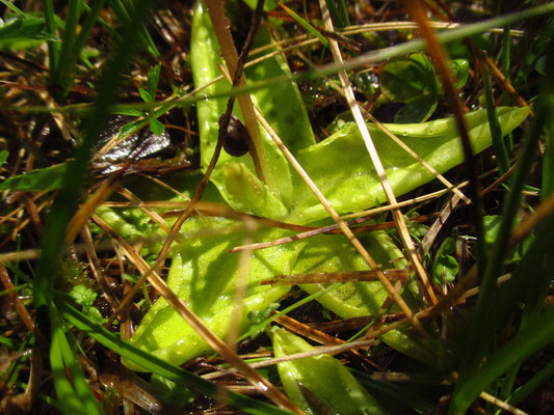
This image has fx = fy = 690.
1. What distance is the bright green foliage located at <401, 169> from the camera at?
roughly 10.5 centimeters
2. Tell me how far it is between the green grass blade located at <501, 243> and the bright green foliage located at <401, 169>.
roughly 3.2 centimeters
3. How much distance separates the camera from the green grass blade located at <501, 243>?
roughly 7.5 centimeters
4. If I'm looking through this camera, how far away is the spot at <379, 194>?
roughly 10.3 centimeters
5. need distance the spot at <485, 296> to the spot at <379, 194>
roughly 3.0 centimeters
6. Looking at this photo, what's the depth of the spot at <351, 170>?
roughly 11.0 centimeters
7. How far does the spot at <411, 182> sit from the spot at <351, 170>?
roughly 1.1 centimeters
